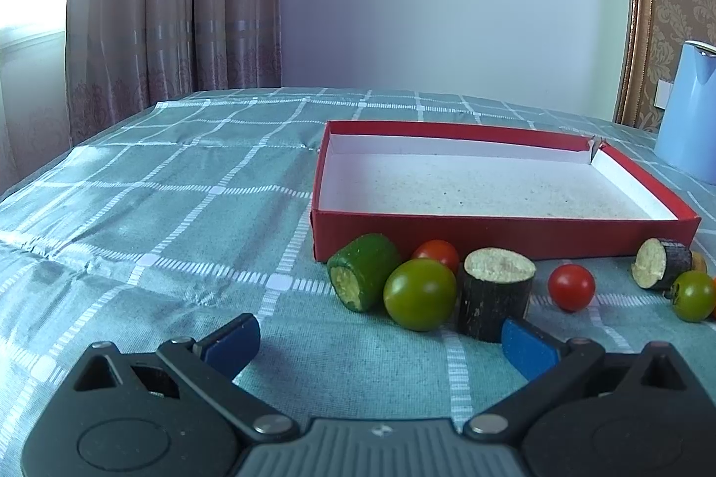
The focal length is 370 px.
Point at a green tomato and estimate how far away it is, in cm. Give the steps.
Position in the image: (420, 292)
Edges: (412, 330), (427, 258)
Span in pixels = √((427 − 412)² + (330 − 258)²) = 74 px
True span ≈ 3.3 cm
Distance from the camera = focal length × true span / span in pixels = 370 × 3.3 / 74 = 16.5 cm
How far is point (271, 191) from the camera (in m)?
0.286
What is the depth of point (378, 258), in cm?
17.6
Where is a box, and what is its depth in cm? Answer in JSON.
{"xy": [538, 194], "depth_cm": 31.5}
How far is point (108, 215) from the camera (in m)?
0.242
